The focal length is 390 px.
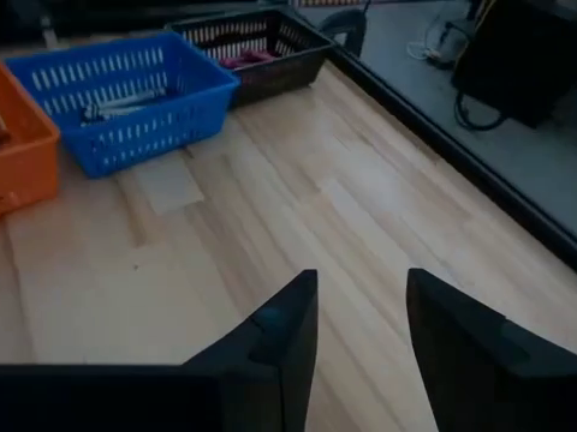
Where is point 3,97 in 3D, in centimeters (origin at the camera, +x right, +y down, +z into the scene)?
(-22.7, -9.5, 33.3)

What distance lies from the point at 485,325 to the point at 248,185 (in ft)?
0.966

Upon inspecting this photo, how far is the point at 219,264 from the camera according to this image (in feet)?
0.950

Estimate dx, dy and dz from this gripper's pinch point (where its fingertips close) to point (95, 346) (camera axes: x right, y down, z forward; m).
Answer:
(-0.135, 0.058, 0.134)

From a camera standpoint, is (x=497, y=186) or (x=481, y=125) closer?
(x=497, y=186)

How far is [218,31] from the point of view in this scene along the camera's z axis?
46.4 cm

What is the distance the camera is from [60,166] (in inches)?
13.24

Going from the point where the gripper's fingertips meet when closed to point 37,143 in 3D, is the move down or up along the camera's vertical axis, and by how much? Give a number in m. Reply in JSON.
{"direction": "up", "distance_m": 0.066}

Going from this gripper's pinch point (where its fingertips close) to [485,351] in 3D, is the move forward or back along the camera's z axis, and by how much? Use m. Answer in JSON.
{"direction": "back", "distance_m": 0.047}

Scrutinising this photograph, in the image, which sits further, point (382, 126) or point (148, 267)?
point (382, 126)

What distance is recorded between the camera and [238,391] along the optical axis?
0.137ft

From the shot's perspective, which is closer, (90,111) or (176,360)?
(176,360)

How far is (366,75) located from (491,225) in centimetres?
24.4

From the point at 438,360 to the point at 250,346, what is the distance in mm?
42

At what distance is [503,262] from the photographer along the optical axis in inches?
12.80

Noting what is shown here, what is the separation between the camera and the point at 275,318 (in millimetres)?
74

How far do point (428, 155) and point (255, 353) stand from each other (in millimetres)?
398

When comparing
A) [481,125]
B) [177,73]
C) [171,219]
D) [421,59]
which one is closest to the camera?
[171,219]

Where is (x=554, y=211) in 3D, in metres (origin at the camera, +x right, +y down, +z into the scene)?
(1.226, -0.020, 1.678)

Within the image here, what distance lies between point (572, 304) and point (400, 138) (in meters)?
0.233

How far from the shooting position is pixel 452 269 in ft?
1.026

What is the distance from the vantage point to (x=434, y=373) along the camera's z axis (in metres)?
0.082

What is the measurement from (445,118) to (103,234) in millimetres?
2139

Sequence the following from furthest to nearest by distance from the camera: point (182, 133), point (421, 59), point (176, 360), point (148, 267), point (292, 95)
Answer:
point (421, 59) → point (292, 95) → point (182, 133) → point (148, 267) → point (176, 360)

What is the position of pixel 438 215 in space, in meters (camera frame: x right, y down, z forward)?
(0.141, -0.001, 0.354)

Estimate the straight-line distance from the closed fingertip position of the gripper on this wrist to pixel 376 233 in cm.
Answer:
22.9

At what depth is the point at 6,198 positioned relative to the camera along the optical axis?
0.287 metres
